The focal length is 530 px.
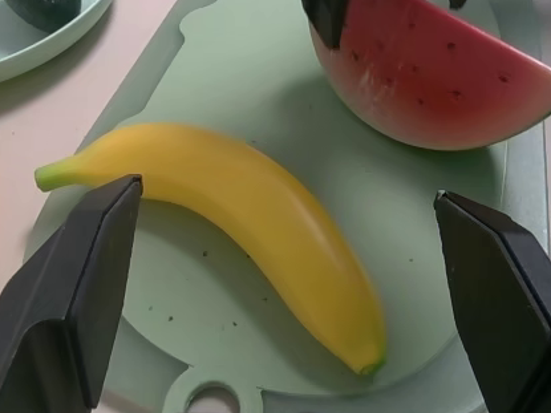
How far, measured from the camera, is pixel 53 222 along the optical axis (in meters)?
0.221

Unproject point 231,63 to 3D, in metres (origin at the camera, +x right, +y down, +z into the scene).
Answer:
(-0.024, -0.078, 0.279)

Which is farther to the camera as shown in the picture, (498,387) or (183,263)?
(183,263)

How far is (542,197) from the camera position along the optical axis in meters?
0.217

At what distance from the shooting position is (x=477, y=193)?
218 millimetres

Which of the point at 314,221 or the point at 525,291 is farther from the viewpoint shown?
the point at 314,221

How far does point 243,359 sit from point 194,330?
0.021 m

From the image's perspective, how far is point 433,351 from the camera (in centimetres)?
18.2

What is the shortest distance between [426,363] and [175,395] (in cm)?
8.4

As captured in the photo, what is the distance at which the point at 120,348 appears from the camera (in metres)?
0.189

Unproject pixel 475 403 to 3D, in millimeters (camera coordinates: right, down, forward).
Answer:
(63, 62, 173)

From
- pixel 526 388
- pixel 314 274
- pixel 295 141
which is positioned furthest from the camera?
pixel 295 141

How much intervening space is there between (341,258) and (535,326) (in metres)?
0.094

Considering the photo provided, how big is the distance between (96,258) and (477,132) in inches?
6.18

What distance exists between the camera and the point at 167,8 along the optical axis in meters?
0.318

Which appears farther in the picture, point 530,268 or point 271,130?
point 271,130

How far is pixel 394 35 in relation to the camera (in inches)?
8.20

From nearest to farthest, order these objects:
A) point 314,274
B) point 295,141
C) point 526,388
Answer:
1. point 526,388
2. point 314,274
3. point 295,141

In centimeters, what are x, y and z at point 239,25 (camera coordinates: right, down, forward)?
(-2.1, -10.5, 29.8)

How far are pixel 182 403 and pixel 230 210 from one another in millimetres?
67

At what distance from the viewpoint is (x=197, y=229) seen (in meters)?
0.214

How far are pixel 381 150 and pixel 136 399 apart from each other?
142 millimetres

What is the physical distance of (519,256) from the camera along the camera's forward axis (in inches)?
3.75
